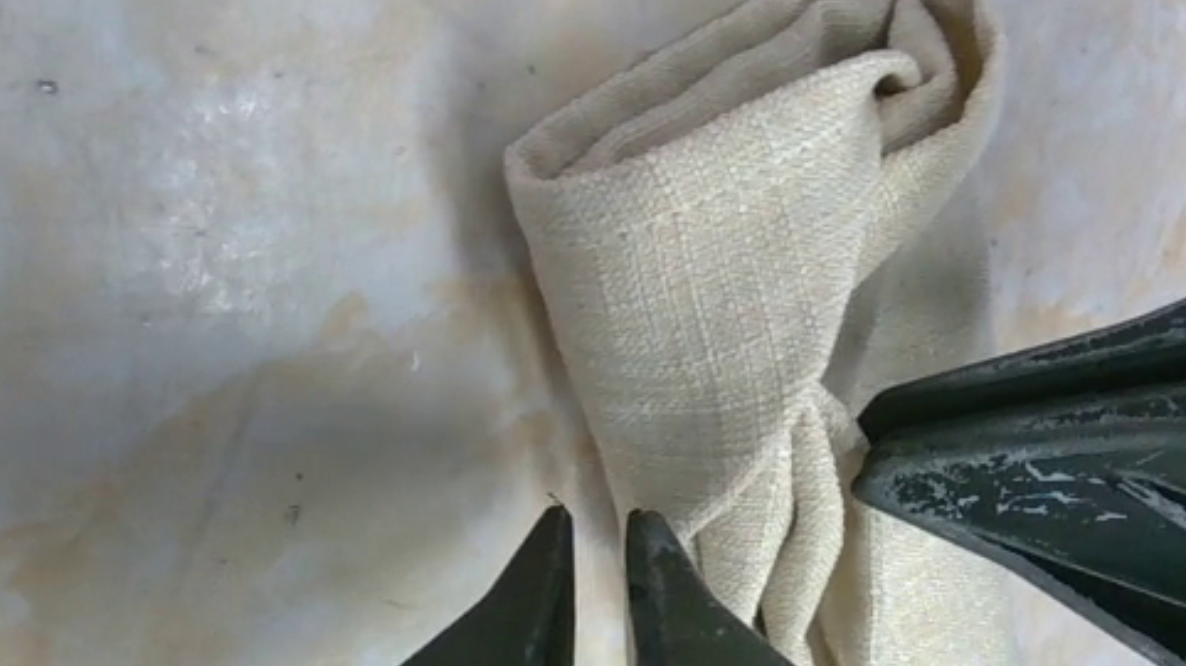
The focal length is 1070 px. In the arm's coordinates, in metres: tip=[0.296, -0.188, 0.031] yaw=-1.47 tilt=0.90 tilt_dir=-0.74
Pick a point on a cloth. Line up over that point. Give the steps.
Cloth: pixel (733, 178)
Going straight down, the gripper lands at: (523, 500)
Gap right in the picture ~ 0.014 m
Gap up in the picture ~ 0.049 m
Picture right, in the arm's axes = (cos(yaw), sin(yaw)) = (cos(-1.47), sin(-1.47)) = (0.101, -0.995)
Picture up, in the arm's axes = (-sin(yaw), cos(yaw)) = (0.995, 0.101)
Move = gap right * picture right + gap up * picture up = 0.014 * (0.101, -0.995) + 0.049 * (0.995, 0.101) = (0.050, -0.009) m
Goal = tip + move = (0.296, -0.188) + (0.050, -0.009) = (0.346, -0.197) m
Length of the move = sqrt(0.050**2 + (-0.009)**2) = 0.051 m
Lined up before the move (within 0.02 m)? 0.051 >= 0.02, so no
